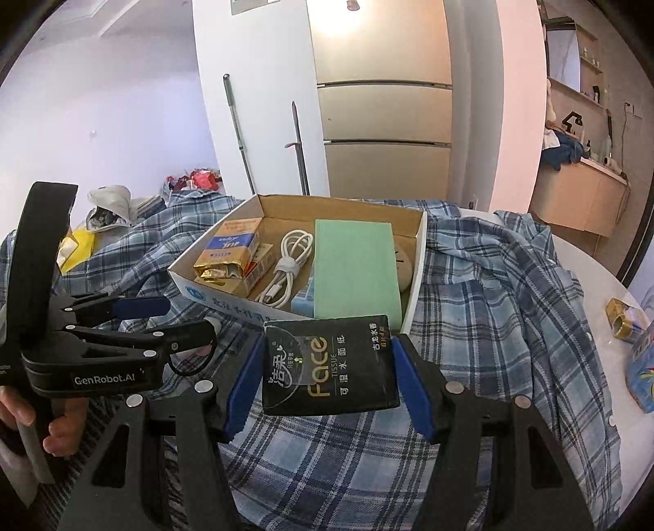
Estimate the camera's range to the black tissue pack at x=329, y=363. Roughly is fine. Reply in plain English.
=> Maybe 11 cm.
How much distance separates the camera from the point at x=352, y=235? Roughly is fine. Reply in plain English.
=> About 21 cm.
How far off is the point at x=353, y=447 from whoever took this picture? Roughly is fine. Reply in plain English.
=> Roughly 13 cm from the viewpoint.
Can you estimate how far the point at x=175, y=306 is from the black tissue pack at x=329, y=363? Roughly is fine. Reply in plain English.
=> Looks like 22 cm.
Depth ordering question: the point at x=188, y=360 in front of the point at x=539, y=250 relative to the camera? (yes/no)
=> yes
which one is more distant the point at x=231, y=456 or the point at x=175, y=306
Reply in plain English.
=> Probably the point at x=175, y=306.
Estimate depth: the point at x=262, y=248. Roughly is fine. Reply in plain English.
=> Maybe 27 cm.
